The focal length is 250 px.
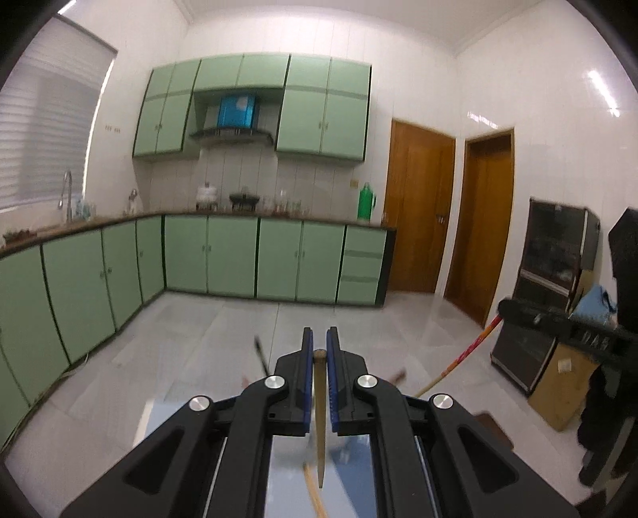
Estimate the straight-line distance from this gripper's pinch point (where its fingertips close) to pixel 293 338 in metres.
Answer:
1.596

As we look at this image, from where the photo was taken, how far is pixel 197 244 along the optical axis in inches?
77.74

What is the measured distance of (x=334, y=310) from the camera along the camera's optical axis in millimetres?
2191

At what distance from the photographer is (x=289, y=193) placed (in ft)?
8.005

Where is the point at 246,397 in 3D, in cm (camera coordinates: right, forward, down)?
(-2.3, 6.9, 4.1)

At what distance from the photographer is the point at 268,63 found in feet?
5.331

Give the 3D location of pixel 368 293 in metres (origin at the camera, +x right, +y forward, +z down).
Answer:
(0.458, 2.220, 0.207)

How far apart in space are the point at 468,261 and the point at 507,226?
0.754m

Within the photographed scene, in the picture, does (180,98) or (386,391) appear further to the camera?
(180,98)

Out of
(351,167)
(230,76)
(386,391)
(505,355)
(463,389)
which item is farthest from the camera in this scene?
(351,167)

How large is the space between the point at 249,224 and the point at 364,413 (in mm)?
2037

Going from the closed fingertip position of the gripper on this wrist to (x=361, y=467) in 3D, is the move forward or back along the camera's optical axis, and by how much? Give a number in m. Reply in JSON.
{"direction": "forward", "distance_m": 0.188}

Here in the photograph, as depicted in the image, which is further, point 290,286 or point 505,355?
point 290,286

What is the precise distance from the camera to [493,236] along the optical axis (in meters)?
2.043

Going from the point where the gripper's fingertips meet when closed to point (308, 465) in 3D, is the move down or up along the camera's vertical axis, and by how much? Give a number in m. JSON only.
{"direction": "down", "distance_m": 0.293}

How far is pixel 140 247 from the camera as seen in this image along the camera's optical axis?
61.30 inches

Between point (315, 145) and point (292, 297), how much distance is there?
53.84 inches

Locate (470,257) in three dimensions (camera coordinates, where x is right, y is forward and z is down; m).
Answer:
(1.763, 2.460, -0.156)

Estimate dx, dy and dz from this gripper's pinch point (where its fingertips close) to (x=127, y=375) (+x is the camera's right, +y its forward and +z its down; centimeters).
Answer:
(-104.6, 81.0, 53.8)

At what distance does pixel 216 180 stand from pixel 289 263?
1.261 meters

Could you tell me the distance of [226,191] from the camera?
7.775ft

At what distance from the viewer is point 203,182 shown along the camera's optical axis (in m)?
2.314

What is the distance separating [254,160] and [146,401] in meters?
2.317

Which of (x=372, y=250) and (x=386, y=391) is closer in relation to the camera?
(x=386, y=391)

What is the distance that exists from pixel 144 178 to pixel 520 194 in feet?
12.466

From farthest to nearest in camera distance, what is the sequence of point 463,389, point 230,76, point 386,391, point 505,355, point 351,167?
point 351,167 → point 230,76 → point 505,355 → point 463,389 → point 386,391

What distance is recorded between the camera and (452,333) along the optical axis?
1896 millimetres
